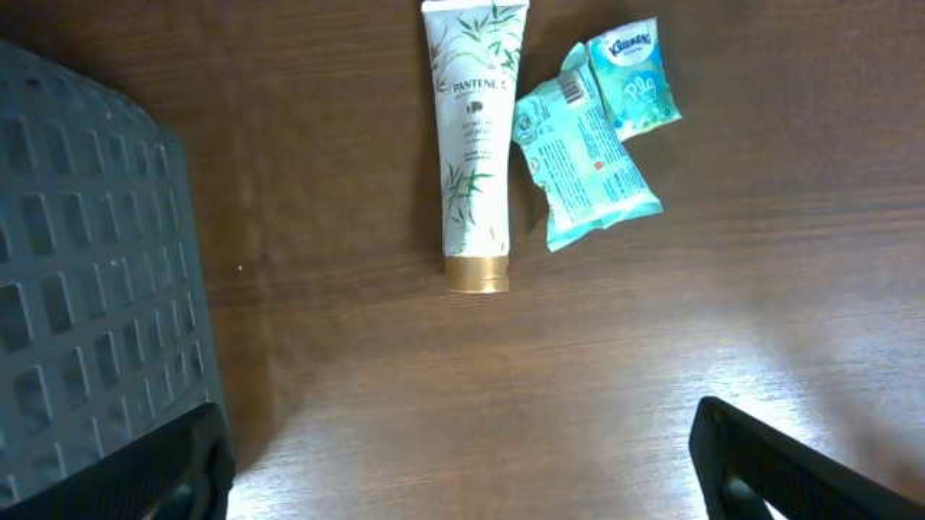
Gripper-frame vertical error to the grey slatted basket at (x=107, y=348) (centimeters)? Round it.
Down: 8 cm
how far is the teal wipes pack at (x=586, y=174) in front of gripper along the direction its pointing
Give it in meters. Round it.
0.25 m
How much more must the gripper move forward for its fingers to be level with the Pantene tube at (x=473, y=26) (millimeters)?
296 mm
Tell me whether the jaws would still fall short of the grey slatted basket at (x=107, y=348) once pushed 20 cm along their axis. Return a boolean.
False
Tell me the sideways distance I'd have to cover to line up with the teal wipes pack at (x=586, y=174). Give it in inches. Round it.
Right: 3 in
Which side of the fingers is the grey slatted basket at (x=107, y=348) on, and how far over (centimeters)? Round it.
Left: 19 cm
